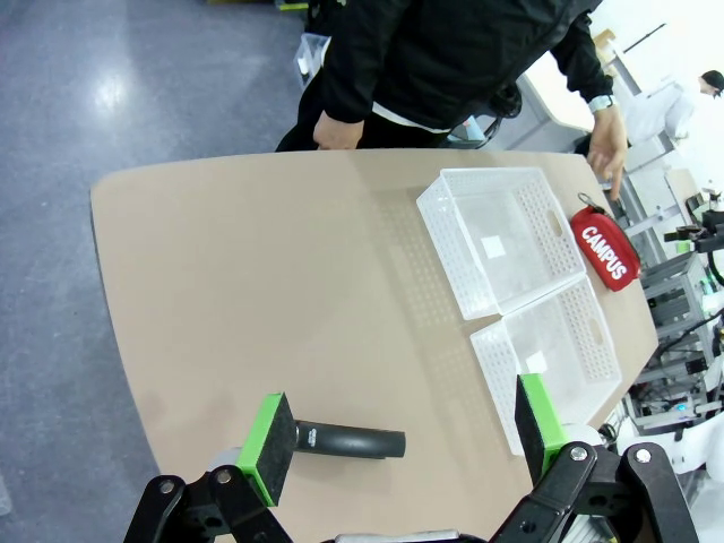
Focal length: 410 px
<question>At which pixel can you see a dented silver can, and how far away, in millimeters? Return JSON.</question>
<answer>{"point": null, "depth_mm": null}</answer>
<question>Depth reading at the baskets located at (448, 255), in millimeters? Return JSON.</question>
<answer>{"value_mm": 568}</answer>
